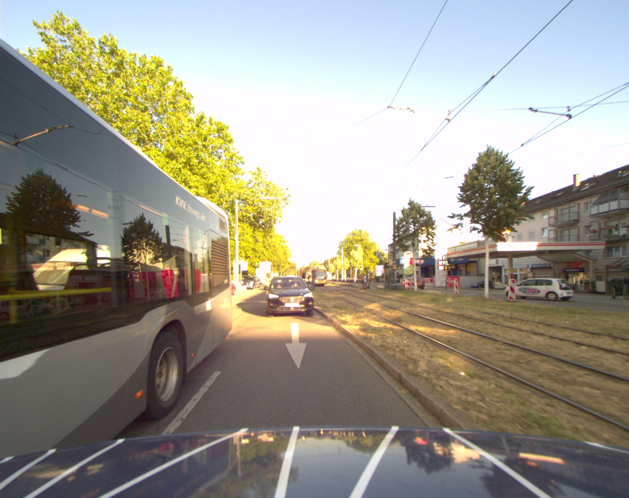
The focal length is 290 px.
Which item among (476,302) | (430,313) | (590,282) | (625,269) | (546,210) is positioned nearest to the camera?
(430,313)

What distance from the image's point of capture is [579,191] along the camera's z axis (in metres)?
43.2

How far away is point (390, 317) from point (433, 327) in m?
2.52

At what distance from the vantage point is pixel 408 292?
26100 mm

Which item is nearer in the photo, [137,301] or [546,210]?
[137,301]

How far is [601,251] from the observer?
120 ft

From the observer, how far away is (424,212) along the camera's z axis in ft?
84.2

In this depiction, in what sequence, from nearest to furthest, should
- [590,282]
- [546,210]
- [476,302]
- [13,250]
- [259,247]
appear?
[13,250]
[476,302]
[590,282]
[546,210]
[259,247]

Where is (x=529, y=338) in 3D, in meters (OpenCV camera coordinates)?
(5.64, 2.39, 7.87)

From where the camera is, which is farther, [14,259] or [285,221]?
[285,221]

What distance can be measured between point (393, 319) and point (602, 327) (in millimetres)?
6023

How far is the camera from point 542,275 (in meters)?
47.6

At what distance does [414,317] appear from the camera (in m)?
12.0

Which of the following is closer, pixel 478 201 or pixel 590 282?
pixel 478 201

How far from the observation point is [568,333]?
8.72 m

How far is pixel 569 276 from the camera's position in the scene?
4211cm

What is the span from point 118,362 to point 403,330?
8253 mm

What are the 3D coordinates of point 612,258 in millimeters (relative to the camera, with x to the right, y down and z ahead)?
(33837, 1311, 35607)

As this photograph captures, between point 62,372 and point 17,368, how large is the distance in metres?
0.30

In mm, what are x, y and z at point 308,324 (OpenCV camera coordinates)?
(-248, 2657, 10026)

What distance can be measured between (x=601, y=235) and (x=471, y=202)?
32.5m

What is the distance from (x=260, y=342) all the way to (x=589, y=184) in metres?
53.9

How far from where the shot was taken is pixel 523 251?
35294 millimetres
